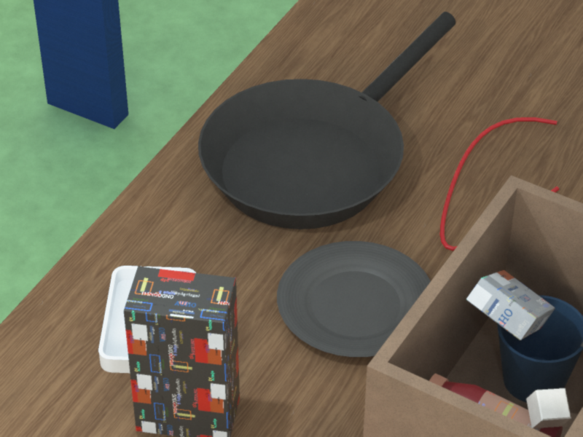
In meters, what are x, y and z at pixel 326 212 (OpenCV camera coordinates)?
(0.039, -0.007, 1.752)

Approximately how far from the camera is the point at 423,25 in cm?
207.1

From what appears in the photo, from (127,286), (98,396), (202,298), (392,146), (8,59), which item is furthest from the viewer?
(8,59)

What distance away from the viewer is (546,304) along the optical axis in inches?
62.06

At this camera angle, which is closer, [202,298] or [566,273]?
[202,298]

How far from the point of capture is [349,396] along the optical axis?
162.1cm

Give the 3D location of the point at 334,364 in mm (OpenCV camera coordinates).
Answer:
(45, 153, 1652)

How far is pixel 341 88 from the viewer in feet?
6.267

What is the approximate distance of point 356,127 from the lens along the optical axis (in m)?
1.907

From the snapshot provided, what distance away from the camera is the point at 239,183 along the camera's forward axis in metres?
1.846

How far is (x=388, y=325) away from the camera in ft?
5.532

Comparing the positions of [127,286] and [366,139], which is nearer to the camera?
[127,286]

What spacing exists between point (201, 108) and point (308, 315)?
0.375 m

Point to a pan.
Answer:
(309, 144)

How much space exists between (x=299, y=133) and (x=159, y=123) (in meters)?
1.419

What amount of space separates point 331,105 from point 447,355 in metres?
0.432

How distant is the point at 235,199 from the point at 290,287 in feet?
0.414

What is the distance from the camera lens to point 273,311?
170.6 cm

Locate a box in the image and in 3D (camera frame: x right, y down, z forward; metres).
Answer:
(510, 304), at (0.210, 0.082, 1.506)
